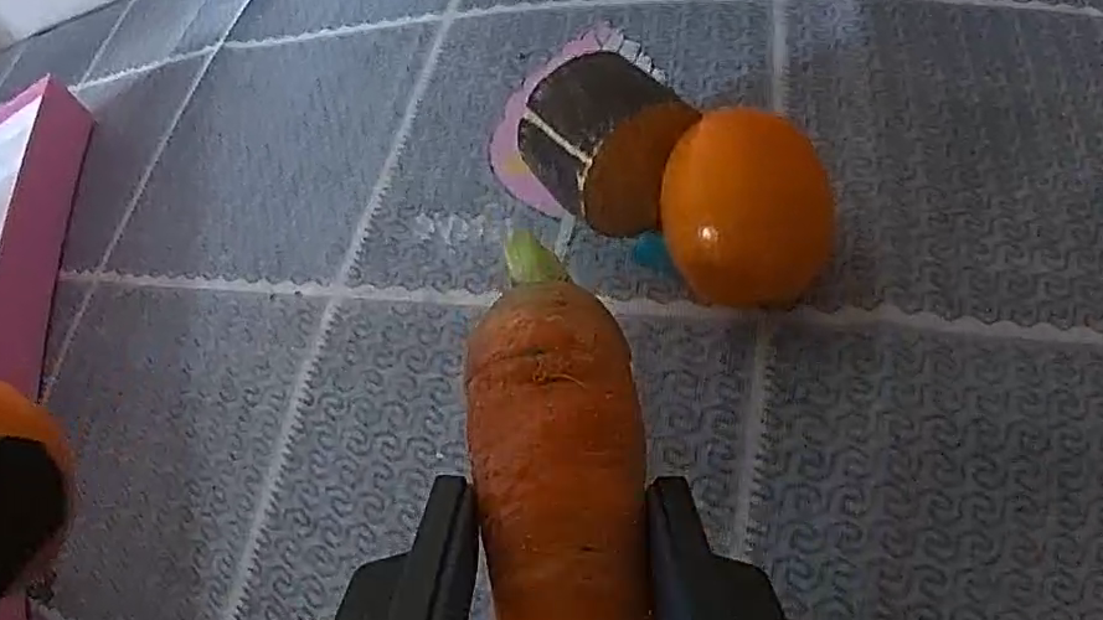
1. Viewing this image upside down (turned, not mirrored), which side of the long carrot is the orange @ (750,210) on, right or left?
left
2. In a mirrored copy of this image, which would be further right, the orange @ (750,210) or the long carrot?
the long carrot
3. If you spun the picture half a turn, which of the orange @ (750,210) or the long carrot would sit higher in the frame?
the long carrot
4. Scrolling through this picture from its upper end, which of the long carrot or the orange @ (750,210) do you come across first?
the orange
